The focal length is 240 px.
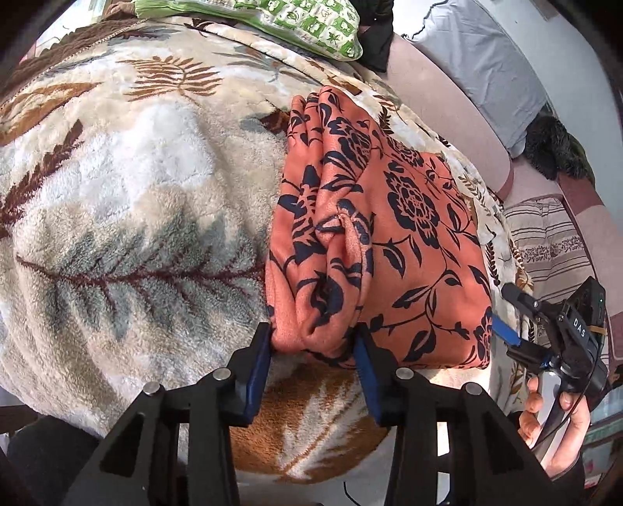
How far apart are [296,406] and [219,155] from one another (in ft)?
0.55

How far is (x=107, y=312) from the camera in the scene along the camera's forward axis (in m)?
0.08

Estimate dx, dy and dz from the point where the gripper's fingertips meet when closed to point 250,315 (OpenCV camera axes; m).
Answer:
(-0.031, -0.010, -0.009)

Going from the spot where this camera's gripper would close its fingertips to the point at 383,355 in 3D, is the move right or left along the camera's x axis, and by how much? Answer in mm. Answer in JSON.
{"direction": "right", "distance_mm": 29}

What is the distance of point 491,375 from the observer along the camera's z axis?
25.3 cm

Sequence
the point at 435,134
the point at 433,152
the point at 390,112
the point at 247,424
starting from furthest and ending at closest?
the point at 435,134
the point at 433,152
the point at 390,112
the point at 247,424

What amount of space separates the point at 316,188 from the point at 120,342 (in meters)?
0.14

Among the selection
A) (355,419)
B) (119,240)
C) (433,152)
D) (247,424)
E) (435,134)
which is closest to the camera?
(247,424)

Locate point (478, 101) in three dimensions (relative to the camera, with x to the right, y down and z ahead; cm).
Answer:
(56.6, -56.0, 50.2)

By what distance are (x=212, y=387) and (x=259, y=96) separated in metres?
0.26

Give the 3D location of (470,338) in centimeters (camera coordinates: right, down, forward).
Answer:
(13.3, 5.9, 16.0)

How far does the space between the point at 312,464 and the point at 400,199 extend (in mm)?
202

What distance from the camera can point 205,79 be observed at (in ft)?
0.59

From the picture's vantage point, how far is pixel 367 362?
85 millimetres

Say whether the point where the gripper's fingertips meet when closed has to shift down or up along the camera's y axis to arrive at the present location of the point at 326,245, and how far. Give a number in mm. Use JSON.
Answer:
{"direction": "up", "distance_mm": 46}

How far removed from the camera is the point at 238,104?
0.18 metres

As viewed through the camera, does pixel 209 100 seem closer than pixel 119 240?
No

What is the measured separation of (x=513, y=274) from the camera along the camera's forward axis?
1.689 ft

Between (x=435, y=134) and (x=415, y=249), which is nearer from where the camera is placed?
(x=415, y=249)

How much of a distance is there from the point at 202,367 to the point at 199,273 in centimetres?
4.7

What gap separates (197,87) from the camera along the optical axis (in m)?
0.17

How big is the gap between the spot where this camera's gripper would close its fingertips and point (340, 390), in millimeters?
48

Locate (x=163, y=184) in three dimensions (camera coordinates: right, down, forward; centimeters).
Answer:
(-8.4, -4.7, 11.2)

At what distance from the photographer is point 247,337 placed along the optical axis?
0.12 m

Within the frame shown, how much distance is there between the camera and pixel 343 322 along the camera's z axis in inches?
3.84

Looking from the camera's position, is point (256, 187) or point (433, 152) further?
point (433, 152)

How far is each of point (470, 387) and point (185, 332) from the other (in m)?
0.12
